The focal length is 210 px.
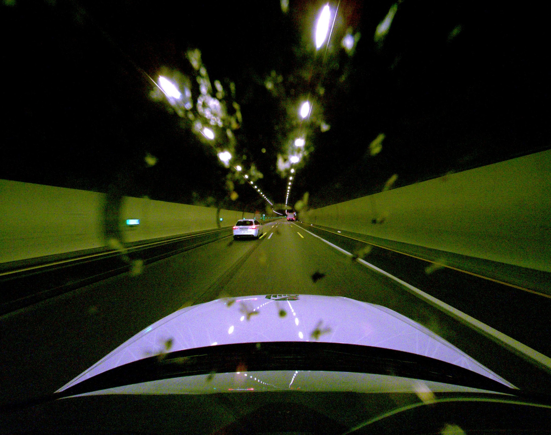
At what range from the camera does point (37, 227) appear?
8524 millimetres

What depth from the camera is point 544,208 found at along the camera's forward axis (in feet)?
17.3

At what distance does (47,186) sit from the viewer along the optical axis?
28.6ft

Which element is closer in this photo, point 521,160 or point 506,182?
point 521,160

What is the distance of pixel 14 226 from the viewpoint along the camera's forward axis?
25.6 ft

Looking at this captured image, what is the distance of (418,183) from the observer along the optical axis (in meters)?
9.85

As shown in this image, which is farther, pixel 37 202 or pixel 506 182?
pixel 37 202

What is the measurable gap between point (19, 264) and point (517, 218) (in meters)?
15.7

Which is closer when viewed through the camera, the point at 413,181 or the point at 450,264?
the point at 450,264

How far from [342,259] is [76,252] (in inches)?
460

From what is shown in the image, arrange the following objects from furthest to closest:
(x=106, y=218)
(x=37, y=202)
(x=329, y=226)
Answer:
(x=329, y=226)
(x=106, y=218)
(x=37, y=202)

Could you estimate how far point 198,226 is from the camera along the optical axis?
24.5m

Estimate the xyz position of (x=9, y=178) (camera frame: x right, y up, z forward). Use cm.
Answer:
(-980, 135, 748)

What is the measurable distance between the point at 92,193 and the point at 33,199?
247 centimetres

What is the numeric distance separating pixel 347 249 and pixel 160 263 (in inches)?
298

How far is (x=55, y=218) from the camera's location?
9235mm

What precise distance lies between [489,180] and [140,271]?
11191 mm

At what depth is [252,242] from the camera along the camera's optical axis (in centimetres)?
1297

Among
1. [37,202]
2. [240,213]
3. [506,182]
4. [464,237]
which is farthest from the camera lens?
[240,213]

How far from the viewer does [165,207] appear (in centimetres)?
1769

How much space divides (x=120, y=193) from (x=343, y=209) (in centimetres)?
1945

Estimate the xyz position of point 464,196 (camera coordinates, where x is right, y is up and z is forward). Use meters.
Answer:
(6.79, 0.71, 7.55)

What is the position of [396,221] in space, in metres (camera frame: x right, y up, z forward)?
(6.85, -0.28, 12.06)
